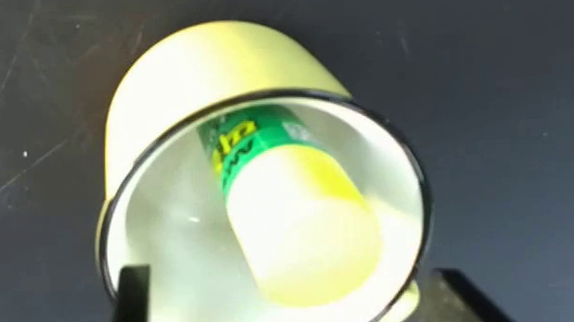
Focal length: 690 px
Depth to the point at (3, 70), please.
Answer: Around 24.1 centimeters
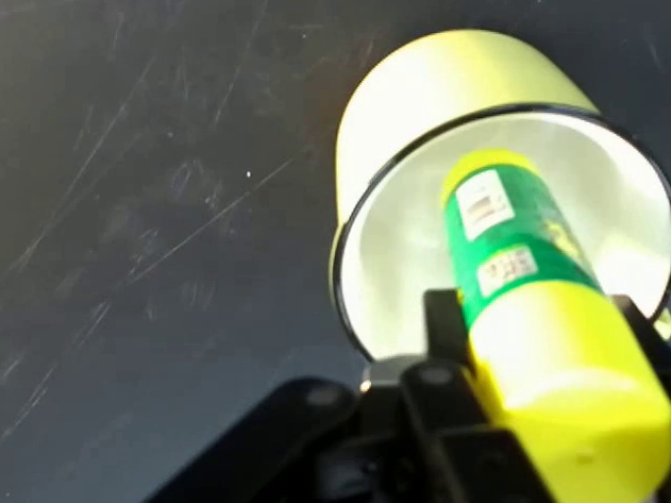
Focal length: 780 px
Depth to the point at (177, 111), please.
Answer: Around 27.3 centimeters
